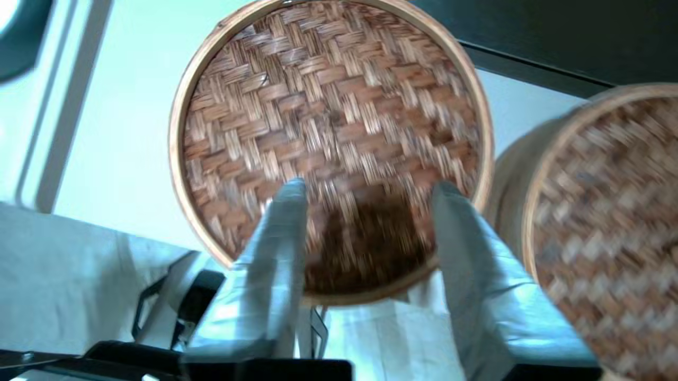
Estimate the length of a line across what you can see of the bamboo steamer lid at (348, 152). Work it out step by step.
Real size: about 27.3 cm
Edge pixels: (170, 152), (491, 152)
Size in the image = 491 - 170 = 321 px
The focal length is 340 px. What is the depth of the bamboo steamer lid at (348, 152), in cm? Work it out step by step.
Distance from the camera = focal length * real size / size in the image = 340 * 27.3 / 321 = 28.9 cm
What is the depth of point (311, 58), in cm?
29.8
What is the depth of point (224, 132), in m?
0.301
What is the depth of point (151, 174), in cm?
36.0
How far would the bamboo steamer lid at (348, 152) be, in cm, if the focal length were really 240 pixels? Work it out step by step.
Distance from the camera = focal length * real size / size in the image = 240 * 27.3 / 321 = 20.4 cm
